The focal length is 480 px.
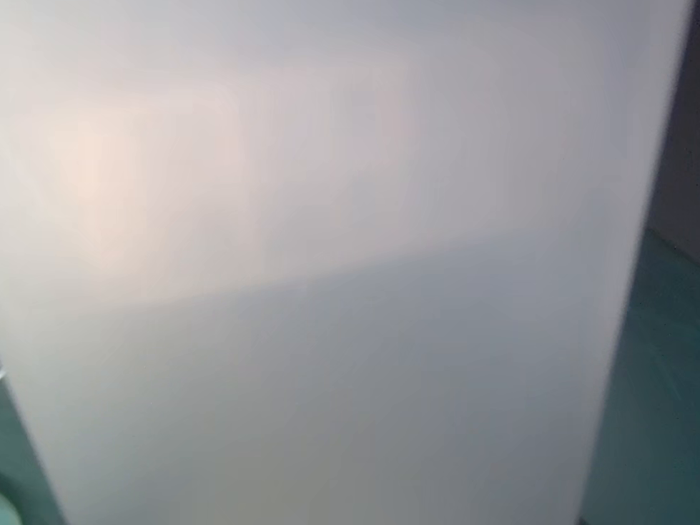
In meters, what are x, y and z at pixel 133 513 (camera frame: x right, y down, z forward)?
(-0.028, 0.029, 0.059)

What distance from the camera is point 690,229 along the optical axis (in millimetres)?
97

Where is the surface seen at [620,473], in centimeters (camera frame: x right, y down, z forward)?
(8.2, 6.0, 15.8)

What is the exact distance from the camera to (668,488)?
0.533ft

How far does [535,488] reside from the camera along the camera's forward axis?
6.4 centimetres

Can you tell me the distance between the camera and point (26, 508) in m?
0.146

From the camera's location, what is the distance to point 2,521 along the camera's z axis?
0.135m

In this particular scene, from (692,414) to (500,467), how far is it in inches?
4.71

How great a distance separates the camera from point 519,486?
0.063 m

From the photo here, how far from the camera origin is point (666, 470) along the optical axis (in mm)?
159

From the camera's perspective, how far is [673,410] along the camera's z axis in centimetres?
14.9

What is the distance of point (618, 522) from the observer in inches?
6.59

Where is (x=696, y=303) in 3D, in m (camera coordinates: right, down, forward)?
(0.089, 0.010, 0.134)
